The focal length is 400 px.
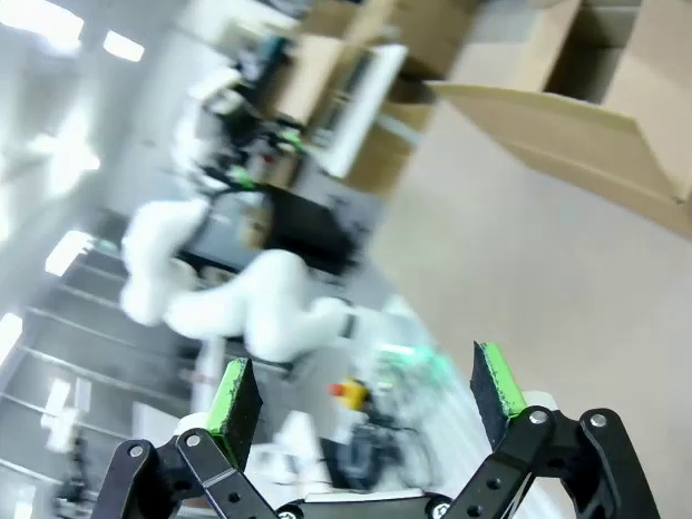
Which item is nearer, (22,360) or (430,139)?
(430,139)

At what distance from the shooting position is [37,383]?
254.1 centimetres

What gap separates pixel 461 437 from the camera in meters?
0.732

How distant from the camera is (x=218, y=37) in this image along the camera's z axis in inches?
190.69

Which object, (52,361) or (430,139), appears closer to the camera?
(430,139)

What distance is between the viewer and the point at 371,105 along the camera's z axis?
1521 millimetres

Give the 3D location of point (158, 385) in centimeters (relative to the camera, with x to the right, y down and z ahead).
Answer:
(-172.4, 115.8, 335.6)

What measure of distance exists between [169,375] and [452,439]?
344.5 cm

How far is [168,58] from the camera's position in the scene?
188.38 inches

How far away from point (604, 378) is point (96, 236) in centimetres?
554.2

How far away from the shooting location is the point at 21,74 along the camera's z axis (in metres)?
1.754

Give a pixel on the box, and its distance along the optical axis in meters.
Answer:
(592, 91), 0.513 meters

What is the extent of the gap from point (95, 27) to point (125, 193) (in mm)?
3140

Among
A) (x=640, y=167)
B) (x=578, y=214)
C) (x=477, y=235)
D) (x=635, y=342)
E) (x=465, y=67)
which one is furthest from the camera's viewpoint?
(x=465, y=67)

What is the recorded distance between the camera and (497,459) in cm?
8.2

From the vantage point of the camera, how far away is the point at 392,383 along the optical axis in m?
0.918

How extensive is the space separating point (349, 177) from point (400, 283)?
161.4 cm

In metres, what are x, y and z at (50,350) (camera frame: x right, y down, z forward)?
(-2.632, 0.797, 2.892)
